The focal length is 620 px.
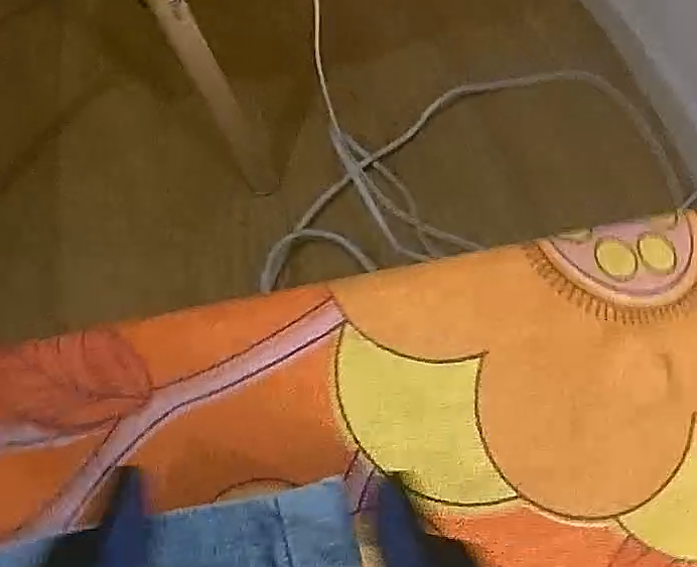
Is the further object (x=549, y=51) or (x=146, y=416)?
(x=549, y=51)

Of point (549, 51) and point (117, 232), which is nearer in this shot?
point (117, 232)

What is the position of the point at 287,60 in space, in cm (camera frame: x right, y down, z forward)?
(-6.2, -25.2, 66.8)

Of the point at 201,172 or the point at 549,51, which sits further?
the point at 549,51

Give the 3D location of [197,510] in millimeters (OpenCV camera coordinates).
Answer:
(-31, 48, 121)

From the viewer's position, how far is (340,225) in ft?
1.877

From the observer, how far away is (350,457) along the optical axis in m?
0.131

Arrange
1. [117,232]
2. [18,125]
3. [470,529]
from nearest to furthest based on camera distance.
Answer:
1. [470,529]
2. [117,232]
3. [18,125]

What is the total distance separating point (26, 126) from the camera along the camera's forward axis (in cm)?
63.9

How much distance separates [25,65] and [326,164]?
1.396 ft

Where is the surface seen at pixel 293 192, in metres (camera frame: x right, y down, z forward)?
(-0.051, -0.087, 0.590)

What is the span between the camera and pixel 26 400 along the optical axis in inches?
5.36

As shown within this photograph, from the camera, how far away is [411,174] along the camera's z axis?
1.963 ft

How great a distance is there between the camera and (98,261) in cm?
56.0

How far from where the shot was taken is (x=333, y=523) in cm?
11.9

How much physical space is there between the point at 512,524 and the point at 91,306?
0.500 metres

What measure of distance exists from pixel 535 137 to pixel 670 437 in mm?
538

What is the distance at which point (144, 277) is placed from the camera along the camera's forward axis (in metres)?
0.553

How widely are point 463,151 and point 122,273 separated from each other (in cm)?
35.5

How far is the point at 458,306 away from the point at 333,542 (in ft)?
0.206

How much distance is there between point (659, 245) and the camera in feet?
0.515

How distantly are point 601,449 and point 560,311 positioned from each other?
35mm

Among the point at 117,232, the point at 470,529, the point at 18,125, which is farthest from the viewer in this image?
the point at 18,125
